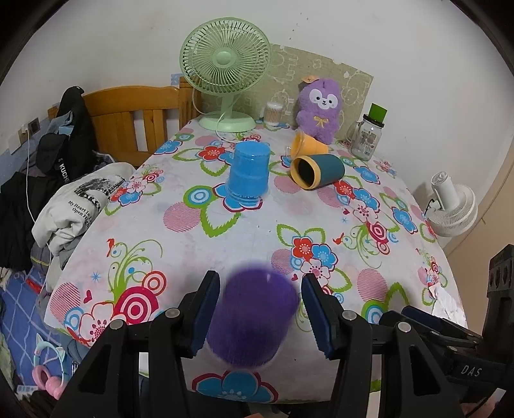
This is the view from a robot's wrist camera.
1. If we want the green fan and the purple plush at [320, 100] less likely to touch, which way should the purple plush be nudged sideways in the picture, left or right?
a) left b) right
b
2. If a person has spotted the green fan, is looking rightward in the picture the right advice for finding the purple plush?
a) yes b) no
a
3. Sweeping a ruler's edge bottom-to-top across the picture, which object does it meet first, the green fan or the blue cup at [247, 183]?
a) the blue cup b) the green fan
a
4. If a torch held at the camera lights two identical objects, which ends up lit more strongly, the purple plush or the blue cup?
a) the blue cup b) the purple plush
a
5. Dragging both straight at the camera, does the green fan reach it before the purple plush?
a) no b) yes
b
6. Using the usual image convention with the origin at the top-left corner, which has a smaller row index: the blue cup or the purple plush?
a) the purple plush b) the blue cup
a
